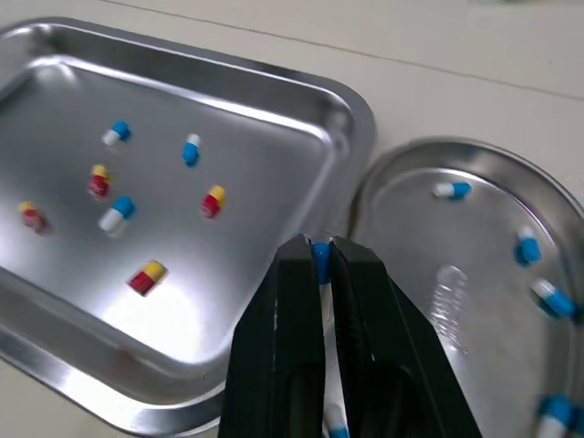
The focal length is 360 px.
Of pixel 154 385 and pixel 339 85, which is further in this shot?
pixel 339 85

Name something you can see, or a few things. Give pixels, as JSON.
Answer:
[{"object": "blue-white capsule", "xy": [321, 254]}]

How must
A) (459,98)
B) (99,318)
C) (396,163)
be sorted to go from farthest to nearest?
1. (459,98)
2. (396,163)
3. (99,318)

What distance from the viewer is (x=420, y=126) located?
0.229m

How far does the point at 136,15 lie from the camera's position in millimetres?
321

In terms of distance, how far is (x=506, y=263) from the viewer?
180mm

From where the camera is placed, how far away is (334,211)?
175 mm

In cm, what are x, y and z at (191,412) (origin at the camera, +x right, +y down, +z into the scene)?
(-3.7, 7.1, 13.1)

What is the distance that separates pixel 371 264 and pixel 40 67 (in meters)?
0.329

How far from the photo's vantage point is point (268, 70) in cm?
23.0

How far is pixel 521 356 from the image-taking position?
0.157 meters

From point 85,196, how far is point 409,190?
0.193 meters

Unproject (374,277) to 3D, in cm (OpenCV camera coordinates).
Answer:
(1.7, 1.2, 7.6)

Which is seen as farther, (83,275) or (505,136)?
(505,136)

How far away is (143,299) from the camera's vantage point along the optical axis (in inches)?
7.05

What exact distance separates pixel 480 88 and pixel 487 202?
0.333ft

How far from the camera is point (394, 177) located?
20.1 cm

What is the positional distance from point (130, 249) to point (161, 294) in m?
0.034
